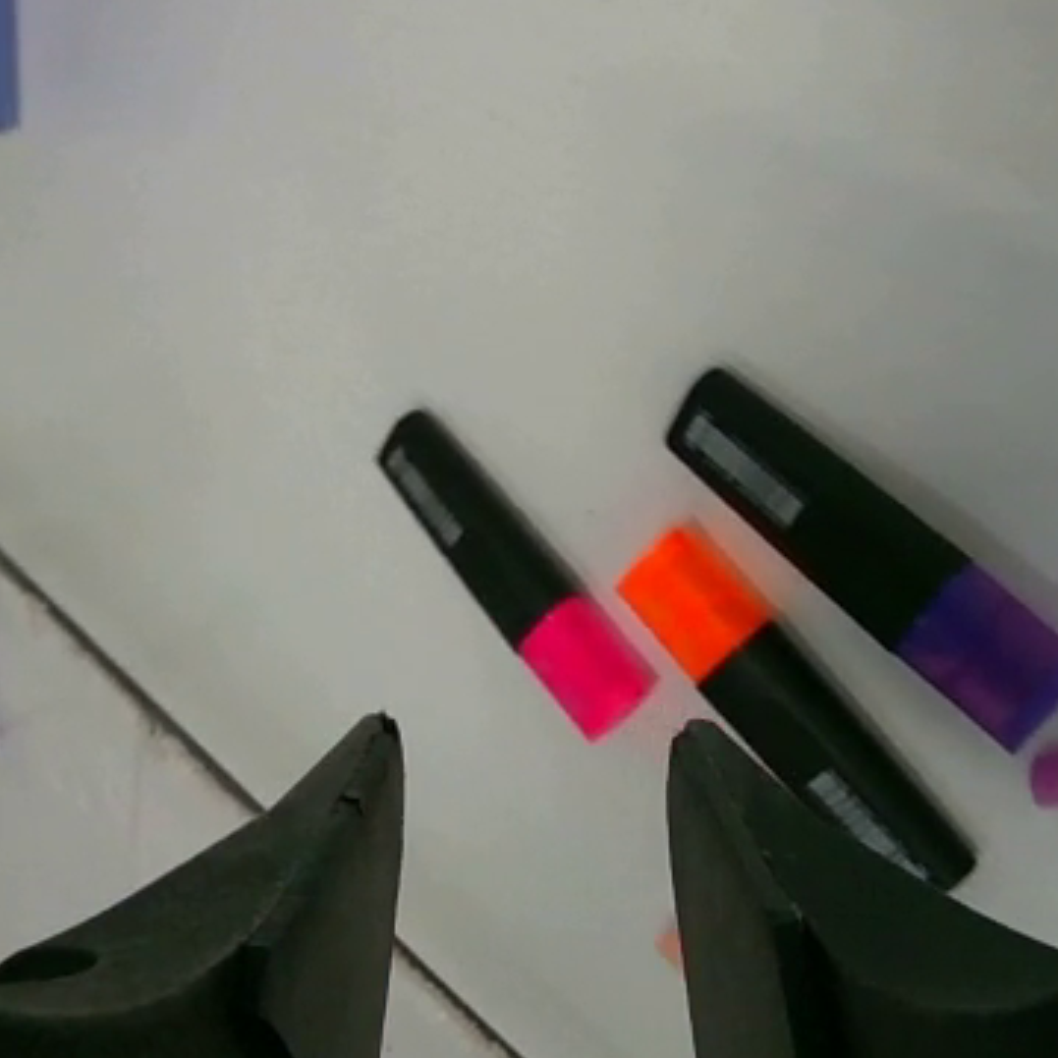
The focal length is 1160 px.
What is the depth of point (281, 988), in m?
0.078
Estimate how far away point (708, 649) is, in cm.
27.6
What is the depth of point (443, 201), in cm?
30.7
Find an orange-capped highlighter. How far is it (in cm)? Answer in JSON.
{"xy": [685, 587], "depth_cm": 27.9}
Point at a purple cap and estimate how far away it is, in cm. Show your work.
Pixel: (1003, 667)
Edges: (931, 604), (1054, 710)
Apparent size = √((1054 - 931)² + (710 - 604)²) = 162 px
Actual size ≈ 3.1 cm
Distance = focal length · actual size / apparent size = 1160 · 3.1 / 162 = 22.2 cm
